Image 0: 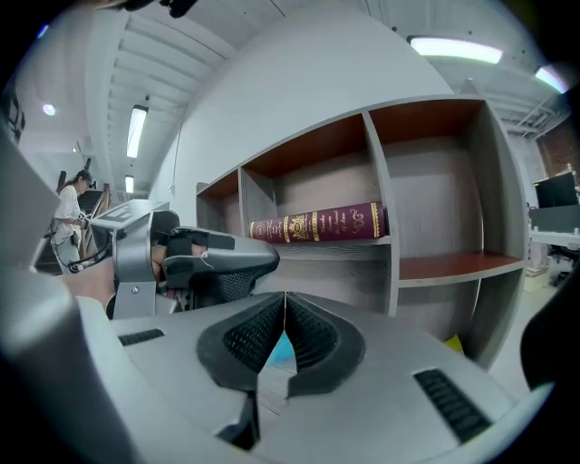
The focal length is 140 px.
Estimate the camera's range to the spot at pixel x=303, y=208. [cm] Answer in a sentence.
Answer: The spot at pixel x=303, y=208 sits about 38.7 cm away.
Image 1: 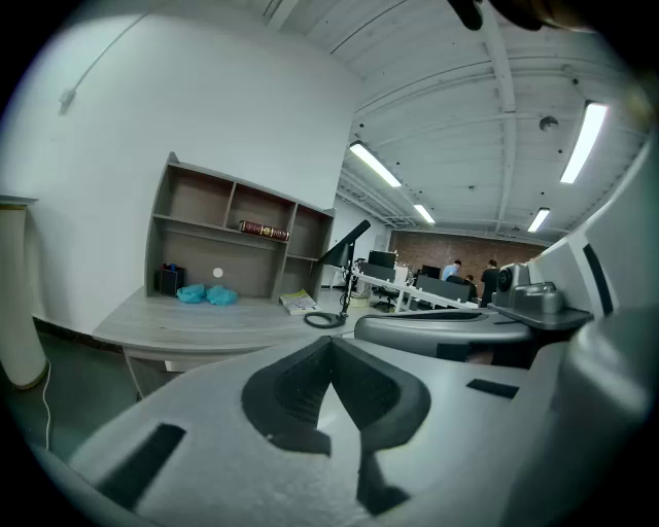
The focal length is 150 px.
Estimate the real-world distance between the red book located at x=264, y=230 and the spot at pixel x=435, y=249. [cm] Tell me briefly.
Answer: Around 518.9 cm, point to point.
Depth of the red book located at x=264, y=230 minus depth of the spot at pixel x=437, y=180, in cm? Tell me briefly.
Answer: Roughly -173.6 cm.
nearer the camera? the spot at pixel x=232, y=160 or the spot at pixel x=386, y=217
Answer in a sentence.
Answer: That's the spot at pixel x=232, y=160.
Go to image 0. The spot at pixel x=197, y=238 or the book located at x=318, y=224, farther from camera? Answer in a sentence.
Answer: The book located at x=318, y=224 is farther.
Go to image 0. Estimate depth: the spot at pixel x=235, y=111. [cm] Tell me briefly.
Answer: Looks like 58.6 cm.
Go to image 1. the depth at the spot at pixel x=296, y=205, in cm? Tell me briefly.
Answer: Maybe 75.0 cm.
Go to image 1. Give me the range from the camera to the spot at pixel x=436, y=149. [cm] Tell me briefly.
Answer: Maybe 167.1 cm.
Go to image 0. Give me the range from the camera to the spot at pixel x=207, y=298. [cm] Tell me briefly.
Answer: Estimated at 11.1 cm.
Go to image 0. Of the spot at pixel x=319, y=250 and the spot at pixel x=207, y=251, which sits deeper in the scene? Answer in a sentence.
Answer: It's the spot at pixel x=319, y=250.
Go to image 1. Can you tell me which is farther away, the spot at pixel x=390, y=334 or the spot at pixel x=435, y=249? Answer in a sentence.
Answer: The spot at pixel x=435, y=249 is deeper.
